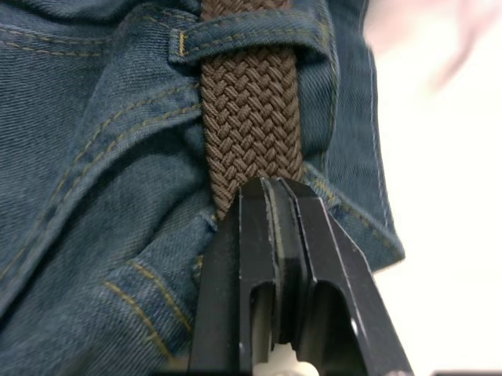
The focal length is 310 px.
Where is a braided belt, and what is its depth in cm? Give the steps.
Location: (252, 117)
Endpoints: (205, 135), (299, 129)
Apparent size = √((299 − 205)² + (135 − 129)²) = 94 px
Real size ≈ 2.8 cm
Distance = focal length × real size ÷ apparent size = 310 × 2.8 ÷ 94 = 9.2 cm
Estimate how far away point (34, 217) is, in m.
0.085
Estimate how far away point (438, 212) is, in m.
0.145
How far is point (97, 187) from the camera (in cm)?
8.7
